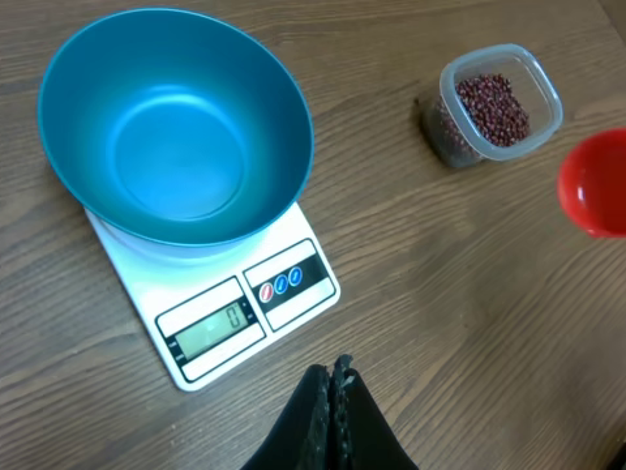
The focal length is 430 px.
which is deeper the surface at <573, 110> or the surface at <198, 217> The surface at <573, 110> is further away.
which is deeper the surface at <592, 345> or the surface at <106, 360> The surface at <592, 345> is further away.
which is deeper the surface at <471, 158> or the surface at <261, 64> The surface at <471, 158> is further away.
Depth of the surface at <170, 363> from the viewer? The surface at <170, 363> sits about 30.8 centimeters away.
